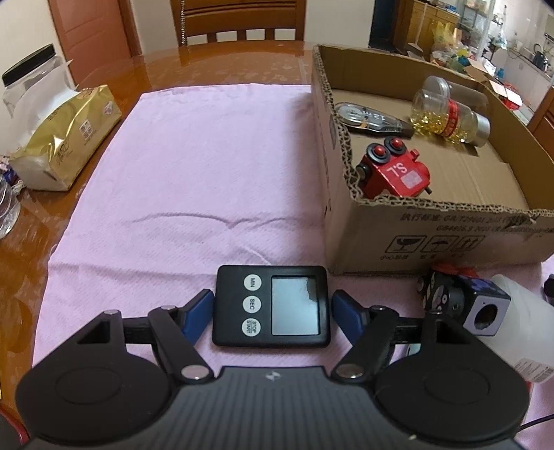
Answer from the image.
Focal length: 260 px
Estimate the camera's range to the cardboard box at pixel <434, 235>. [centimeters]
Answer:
~12.5 cm
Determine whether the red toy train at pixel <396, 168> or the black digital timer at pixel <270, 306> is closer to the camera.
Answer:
the black digital timer
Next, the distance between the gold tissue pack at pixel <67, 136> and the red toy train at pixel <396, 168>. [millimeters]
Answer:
~305 mm
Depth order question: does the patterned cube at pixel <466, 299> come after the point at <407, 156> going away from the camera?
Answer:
nope
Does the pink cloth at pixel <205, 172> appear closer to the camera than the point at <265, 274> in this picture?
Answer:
nope
